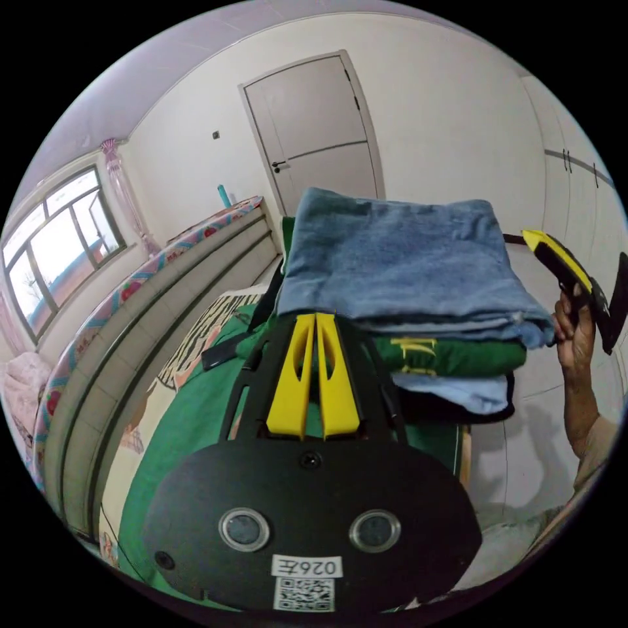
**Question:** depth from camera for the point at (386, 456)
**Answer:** 0.05 metres

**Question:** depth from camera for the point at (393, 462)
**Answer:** 0.04 metres

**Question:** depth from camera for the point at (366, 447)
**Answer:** 0.05 metres

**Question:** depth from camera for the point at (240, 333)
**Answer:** 0.61 metres

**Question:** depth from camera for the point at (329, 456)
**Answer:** 0.05 metres

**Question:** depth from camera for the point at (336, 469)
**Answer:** 0.04 metres

